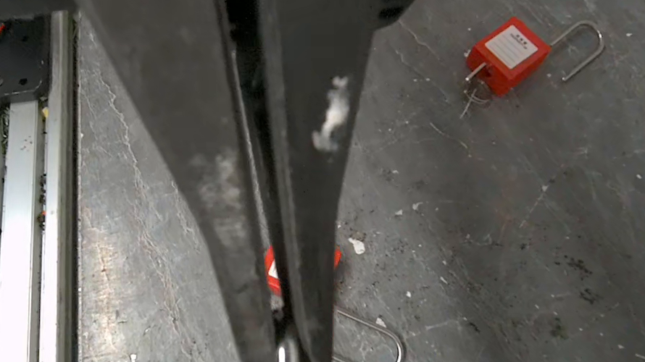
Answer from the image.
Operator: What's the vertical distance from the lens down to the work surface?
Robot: It's 12.6 inches up.
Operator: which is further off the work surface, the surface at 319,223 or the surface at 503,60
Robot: It's the surface at 319,223.
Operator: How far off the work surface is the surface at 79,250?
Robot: It's 0.0 inches up.
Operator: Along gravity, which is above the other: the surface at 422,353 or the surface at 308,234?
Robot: The surface at 308,234 is higher.
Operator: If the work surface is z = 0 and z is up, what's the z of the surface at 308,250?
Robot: It's 9.4 inches up.
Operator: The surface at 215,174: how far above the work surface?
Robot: It's 9.8 inches up.
